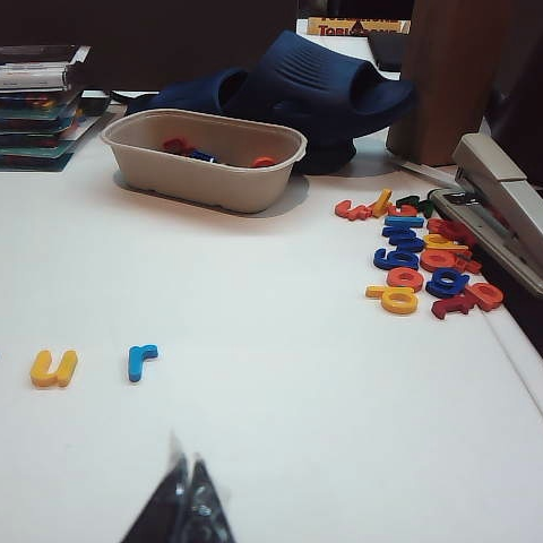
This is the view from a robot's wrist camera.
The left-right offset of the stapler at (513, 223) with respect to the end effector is 0.21 meters right.
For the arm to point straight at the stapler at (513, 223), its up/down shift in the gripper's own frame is 0.09 meters down.
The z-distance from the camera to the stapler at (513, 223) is 0.38 meters.
